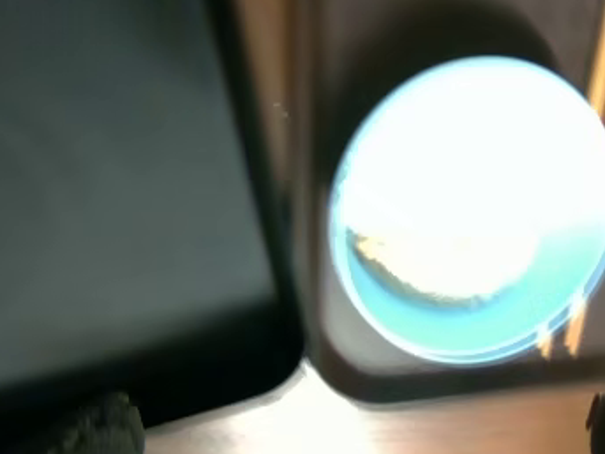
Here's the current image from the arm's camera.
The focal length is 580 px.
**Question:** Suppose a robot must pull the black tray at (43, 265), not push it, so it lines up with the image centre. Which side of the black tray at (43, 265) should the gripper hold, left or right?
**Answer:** right

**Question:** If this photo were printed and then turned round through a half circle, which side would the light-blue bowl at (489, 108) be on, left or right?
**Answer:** left

